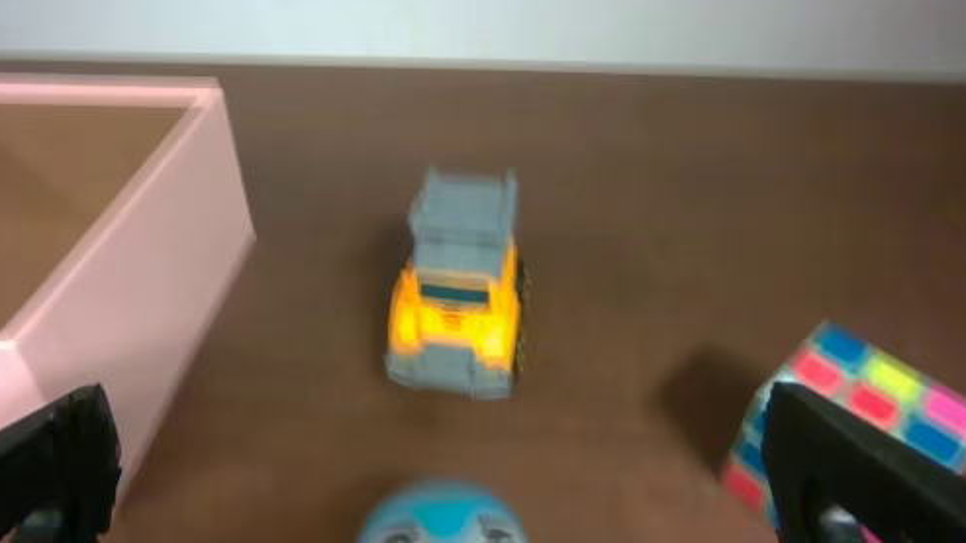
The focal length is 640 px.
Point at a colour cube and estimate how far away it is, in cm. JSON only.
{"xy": [914, 408], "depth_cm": 22.4}
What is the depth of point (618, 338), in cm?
33.0
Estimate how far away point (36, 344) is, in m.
0.21
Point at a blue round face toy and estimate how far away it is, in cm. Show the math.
Pixel: (443, 512)
Endpoints: (375, 512), (512, 512)
Size in pixels = 512 - 375 = 137 px
Physical size ≈ 4.4 cm
Distance = focal length × physical size / size in pixels = 640 × 4.4 / 137 = 20.6 cm
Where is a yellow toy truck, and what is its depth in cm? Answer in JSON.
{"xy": [457, 306], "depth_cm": 28.2}
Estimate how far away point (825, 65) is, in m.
0.58
